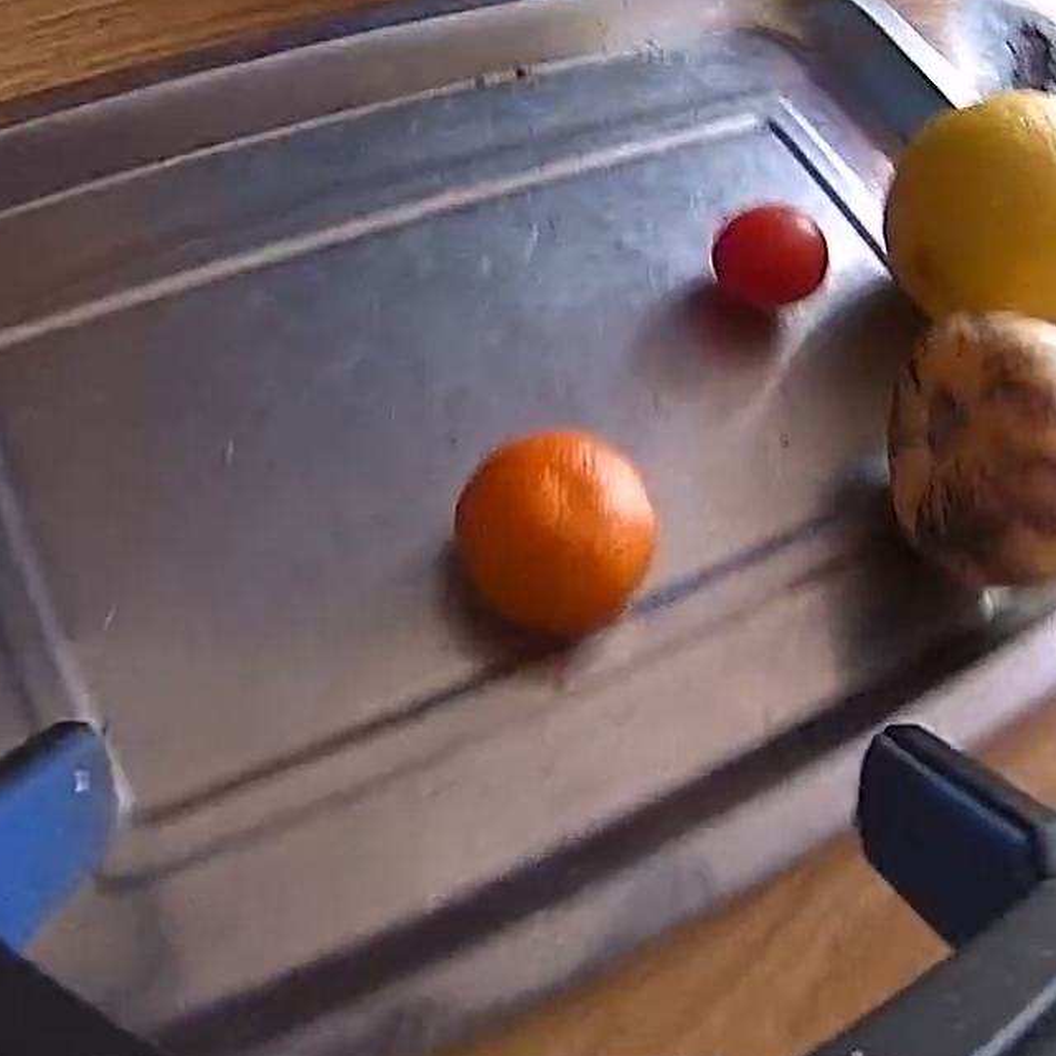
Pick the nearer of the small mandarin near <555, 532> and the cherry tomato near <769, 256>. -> It looks like the small mandarin is nearer.
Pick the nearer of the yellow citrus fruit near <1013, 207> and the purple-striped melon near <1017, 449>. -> It looks like the purple-striped melon is nearer.
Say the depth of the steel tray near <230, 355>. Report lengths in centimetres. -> 23.3 cm.
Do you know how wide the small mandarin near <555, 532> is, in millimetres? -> Approximately 34 mm.
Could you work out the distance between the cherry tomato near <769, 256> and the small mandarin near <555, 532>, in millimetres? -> Close to 89 mm.
